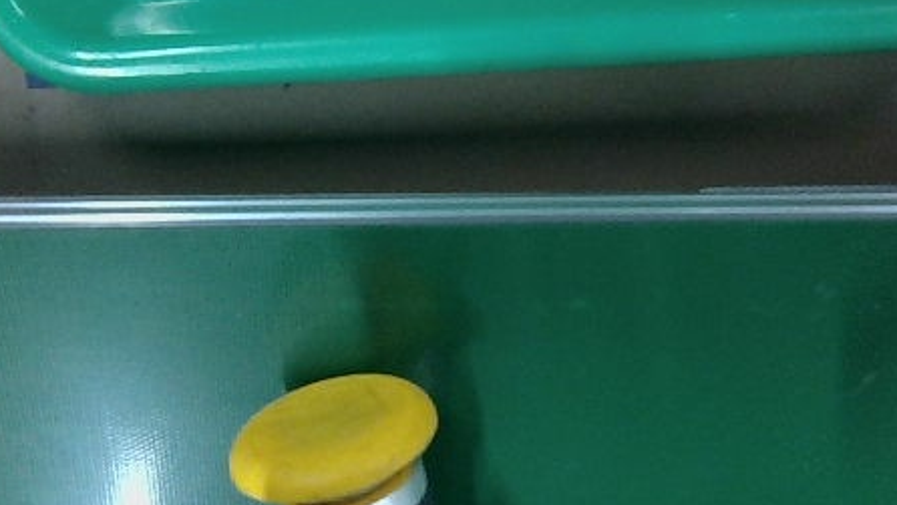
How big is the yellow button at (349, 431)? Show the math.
Physical span ~ 3.8 cm
Opposite edges: (237, 488), (424, 394)
Span in the image = sqrt((424 - 237)**2 + (488 - 394)**2) = 209 px
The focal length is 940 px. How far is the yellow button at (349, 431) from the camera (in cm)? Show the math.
Distance from the camera = focal length * physical span / span in the image = 940 * 3.8 / 209 = 17.1 cm
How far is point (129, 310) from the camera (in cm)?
18.5
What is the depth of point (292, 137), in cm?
24.2
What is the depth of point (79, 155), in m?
0.24
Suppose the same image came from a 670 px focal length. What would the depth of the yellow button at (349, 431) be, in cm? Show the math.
Distance from the camera = focal length * physical span / span in the image = 670 * 3.8 / 209 = 12.2 cm
